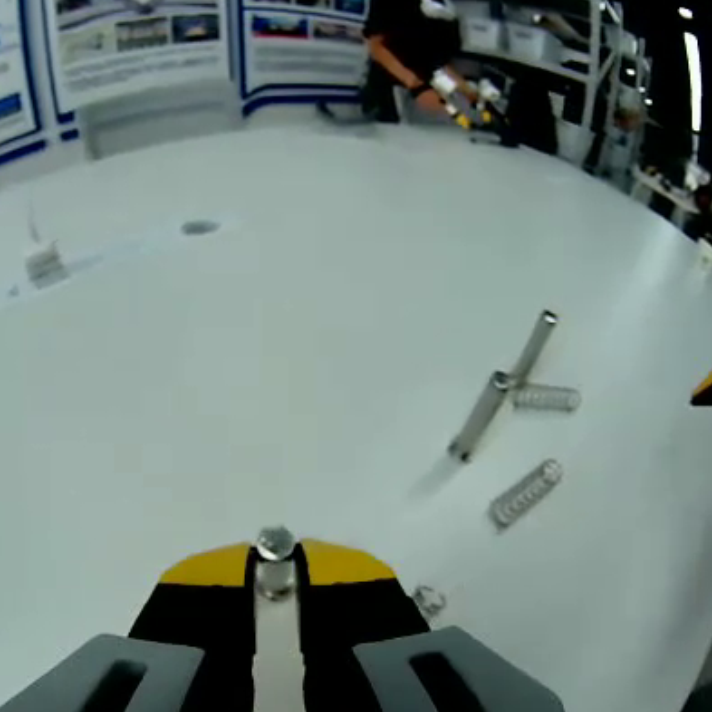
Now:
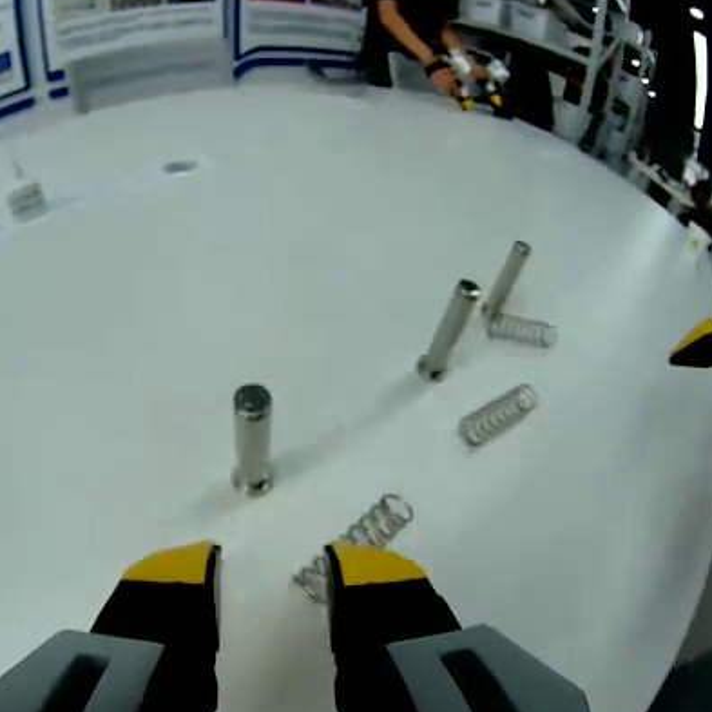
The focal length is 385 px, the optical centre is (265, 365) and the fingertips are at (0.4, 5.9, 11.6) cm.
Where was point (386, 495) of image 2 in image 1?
[421, 587]
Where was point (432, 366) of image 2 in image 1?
[462, 449]
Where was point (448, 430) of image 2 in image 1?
[479, 513]
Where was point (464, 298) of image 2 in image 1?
[497, 389]
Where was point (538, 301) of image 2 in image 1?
[559, 355]
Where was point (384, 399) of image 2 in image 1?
[417, 486]
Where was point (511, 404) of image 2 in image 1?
[538, 481]
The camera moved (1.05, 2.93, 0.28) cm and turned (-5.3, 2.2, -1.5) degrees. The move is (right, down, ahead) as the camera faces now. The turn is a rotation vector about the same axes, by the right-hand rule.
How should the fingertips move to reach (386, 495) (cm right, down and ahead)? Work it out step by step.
Same point in image 1: (421, 587)
Lens distortion: too large to triangulate
Depth ≈ 14.2 cm
Right of the camera ≈ 4.8 cm
Down from the camera ≈ 5.2 cm
From the fingertips = (right, down, depth) - fingertips = (4.8, 5.2, 14.2) - (0.4, 5.9, 11.6) = (4.4, -0.7, 2.6) cm
Would closing now pinch that exact spot? no
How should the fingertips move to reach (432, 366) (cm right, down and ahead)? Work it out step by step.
Same point in image 1: (462, 449)
Lens distortion: too large to triangulate
Depth ≈ 18.6 cm
Right of the camera ≈ 8.6 cm
Down from the camera ≈ 0.1 cm
From the fingertips = (right, down, depth) - fingertips = (8.6, 0.1, 18.6) - (0.4, 5.9, 11.6) = (8.2, -5.8, 7.0) cm
Would closing now pinch that exact spot? no
